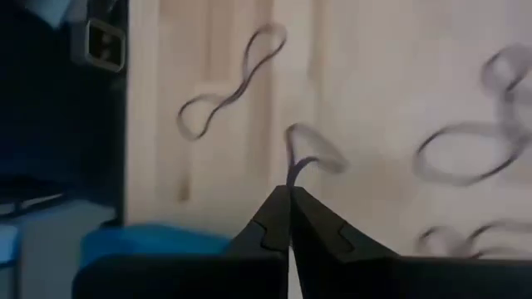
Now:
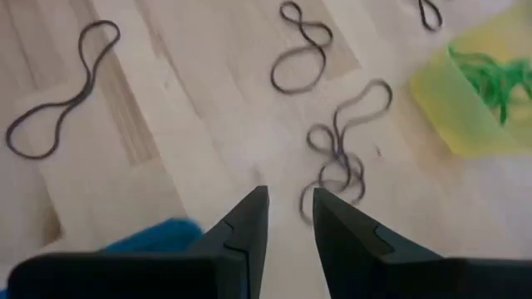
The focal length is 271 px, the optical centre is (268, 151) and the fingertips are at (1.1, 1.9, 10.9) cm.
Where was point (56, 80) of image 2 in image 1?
[220, 77]
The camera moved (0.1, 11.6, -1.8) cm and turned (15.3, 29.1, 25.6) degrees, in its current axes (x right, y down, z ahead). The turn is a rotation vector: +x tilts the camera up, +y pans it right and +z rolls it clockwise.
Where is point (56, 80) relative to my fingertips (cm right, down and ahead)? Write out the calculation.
In image 1: (220, 77)
Lens distortion: small
With the camera's turn undone = (220, 77) rotated by (-15.3, -29.1, -25.6) degrees = (36, 212)
Disparity in y = 212 − 80 = 132 px
Pixels from centre = 212 − 151 = 61 px
Depth = (focal length × move down − pixels from centre × move ahead) ÷ disparity = (271 × 11.6 − 61 × (-1.8)) ÷ 132 = (3143.6 − (-109.8)) ÷ 132 = 3253.4 ÷ 132 = 24.6 cm
Right of the camera ≈ -19.6 cm
Down from the camera ≈ -6.5 cm
From the fingertips = (right, down, depth) − fingertips = (-19.6, -6.5, 24.6) − (1.1, 1.9, 10.9) = (-20.7, -8.4, 13.7) cm
If I closed now, would that point be between the fingertips? no
